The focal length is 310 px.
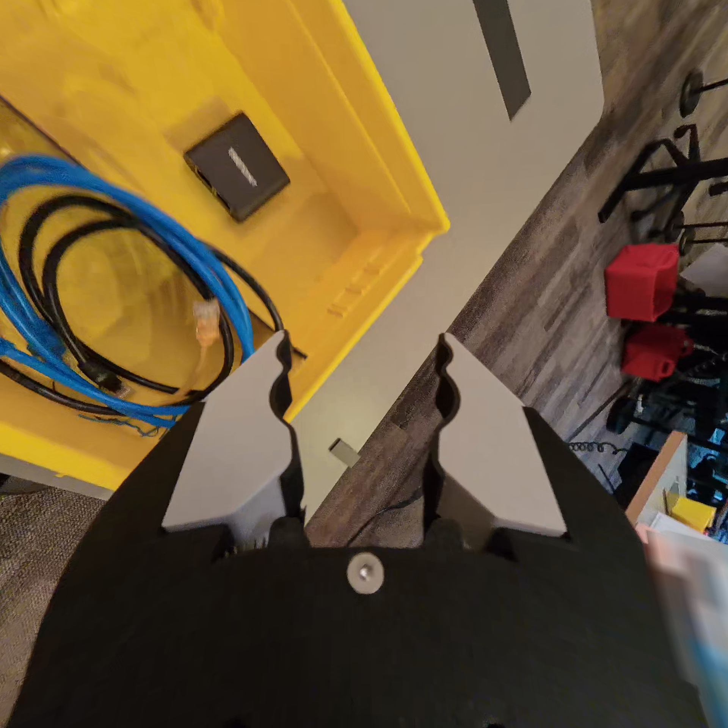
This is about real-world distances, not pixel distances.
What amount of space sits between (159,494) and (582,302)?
8.094 ft

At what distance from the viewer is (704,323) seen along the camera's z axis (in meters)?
2.243

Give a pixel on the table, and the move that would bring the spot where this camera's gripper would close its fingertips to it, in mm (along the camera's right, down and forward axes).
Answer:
(441, 98), offset (78, -254, 156)

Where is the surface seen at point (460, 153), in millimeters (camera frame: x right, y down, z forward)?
(107, -234, 339)

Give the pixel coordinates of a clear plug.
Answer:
[206, 319]

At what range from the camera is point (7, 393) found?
0.605 feet

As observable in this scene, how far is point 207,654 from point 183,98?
29.1cm

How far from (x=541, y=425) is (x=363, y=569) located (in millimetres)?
61

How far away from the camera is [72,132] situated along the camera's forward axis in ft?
0.600

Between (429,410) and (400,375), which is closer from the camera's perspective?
(400,375)

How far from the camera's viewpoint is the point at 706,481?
382.7cm

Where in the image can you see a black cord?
(59,252)

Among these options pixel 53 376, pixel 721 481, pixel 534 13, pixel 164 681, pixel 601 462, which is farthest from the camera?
pixel 721 481

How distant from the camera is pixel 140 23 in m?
0.186

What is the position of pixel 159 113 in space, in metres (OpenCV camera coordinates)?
(-0.135, -0.165, 0.201)

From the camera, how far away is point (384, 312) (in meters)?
0.343

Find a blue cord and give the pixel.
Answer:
(130, 204)

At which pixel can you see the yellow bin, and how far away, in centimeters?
(394,130), 18.7 centimeters

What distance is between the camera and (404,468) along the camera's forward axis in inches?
59.20

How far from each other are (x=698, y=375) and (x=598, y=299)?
4.931 feet

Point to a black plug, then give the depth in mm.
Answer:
[104, 380], 209 mm

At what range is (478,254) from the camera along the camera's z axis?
15.64 inches

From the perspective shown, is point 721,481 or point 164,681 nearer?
point 164,681
